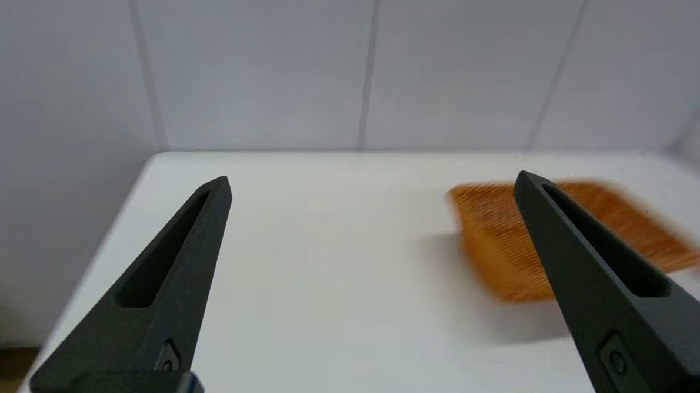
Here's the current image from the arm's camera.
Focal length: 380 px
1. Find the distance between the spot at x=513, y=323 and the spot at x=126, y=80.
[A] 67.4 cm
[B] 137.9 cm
A
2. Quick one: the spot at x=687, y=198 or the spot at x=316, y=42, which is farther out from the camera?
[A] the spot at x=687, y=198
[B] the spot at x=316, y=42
A
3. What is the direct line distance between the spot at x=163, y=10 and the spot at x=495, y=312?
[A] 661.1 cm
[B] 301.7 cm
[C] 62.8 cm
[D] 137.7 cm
C
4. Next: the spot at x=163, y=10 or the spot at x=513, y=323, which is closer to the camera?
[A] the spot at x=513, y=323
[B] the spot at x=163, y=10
A
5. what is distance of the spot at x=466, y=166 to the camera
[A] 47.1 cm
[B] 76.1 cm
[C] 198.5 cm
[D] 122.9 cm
B
